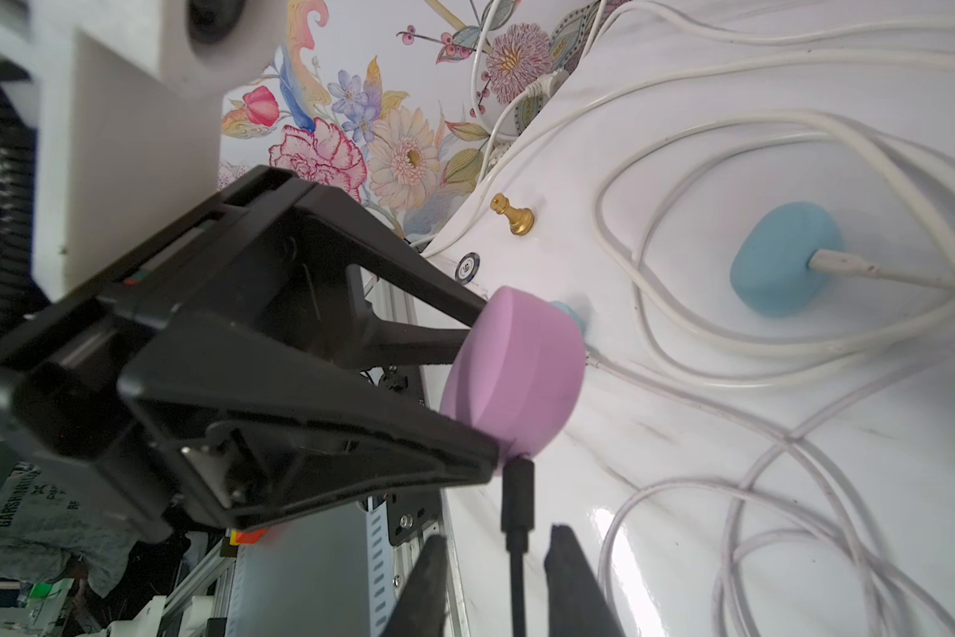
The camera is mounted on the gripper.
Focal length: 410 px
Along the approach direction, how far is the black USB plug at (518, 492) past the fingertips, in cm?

Approximately 0.7 centimetres.

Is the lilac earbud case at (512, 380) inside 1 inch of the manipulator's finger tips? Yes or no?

no

